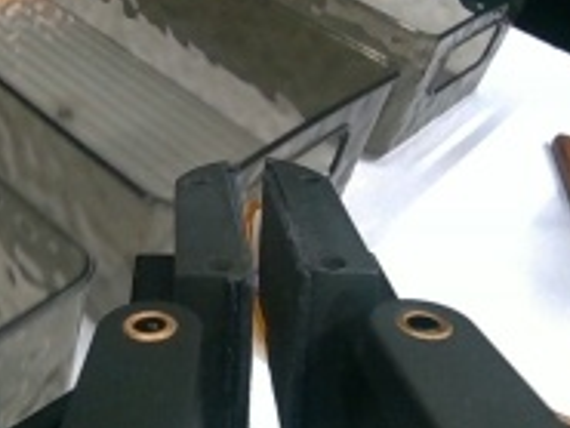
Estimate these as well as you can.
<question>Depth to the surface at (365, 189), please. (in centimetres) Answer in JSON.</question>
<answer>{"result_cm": 35.9}</answer>
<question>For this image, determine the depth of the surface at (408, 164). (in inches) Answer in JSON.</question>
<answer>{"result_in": 15.3}</answer>
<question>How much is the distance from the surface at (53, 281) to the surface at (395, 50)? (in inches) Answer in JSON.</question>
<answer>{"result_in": 8.6}</answer>
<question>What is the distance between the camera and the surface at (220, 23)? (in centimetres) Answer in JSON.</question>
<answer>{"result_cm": 34.4}</answer>
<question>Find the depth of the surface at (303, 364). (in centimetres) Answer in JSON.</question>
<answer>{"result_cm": 8.3}</answer>
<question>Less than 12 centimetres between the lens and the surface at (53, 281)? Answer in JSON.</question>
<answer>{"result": false}</answer>
